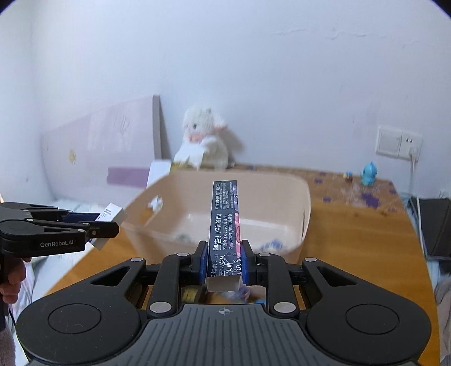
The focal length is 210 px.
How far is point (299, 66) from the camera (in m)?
0.494
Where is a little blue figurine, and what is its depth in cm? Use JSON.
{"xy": [368, 174], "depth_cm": 50.7}
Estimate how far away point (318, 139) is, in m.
0.585
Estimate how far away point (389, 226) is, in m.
0.364
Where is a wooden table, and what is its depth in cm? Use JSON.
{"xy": [353, 236], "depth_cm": 36.7}
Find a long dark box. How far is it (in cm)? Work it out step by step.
Pixel: (224, 225)
Endpoints: (209, 234), (239, 236)
Size in the image = √((239 − 209)² + (236 − 234)²) = 30 px
Actual size ≈ 2.0 cm
Depth = focal length × actual size ÷ size in the image = 210 × 2.0 ÷ 30 = 14.0 cm
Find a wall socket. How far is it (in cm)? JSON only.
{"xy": [398, 142], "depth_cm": 46.1}
